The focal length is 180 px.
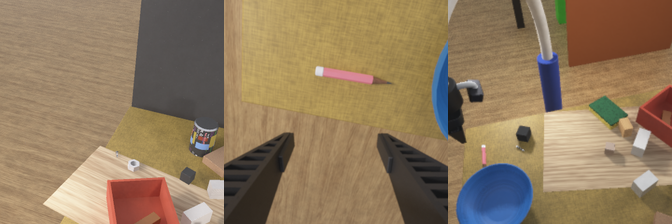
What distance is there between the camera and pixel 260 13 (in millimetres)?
200

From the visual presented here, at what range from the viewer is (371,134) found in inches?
37.69

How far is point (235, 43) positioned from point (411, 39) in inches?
31.54

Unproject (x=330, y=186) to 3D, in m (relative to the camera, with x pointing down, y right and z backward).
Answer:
(0.445, -0.035, -1.097)

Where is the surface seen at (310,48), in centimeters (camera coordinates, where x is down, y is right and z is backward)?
(-7.4, -3.0, -21.4)

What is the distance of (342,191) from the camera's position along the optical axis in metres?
1.113

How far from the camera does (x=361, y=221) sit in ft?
3.990

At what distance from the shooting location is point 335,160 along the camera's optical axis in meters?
1.023

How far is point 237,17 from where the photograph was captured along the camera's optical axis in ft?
2.444

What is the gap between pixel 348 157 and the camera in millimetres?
1014

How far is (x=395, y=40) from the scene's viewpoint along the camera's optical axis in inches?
8.30

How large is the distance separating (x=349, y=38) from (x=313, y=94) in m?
0.080

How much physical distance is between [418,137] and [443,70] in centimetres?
83.6

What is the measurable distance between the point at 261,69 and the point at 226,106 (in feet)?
2.653

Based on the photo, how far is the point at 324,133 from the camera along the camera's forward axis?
956 millimetres

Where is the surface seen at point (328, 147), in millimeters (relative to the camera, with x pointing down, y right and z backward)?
(192, -42, -989)
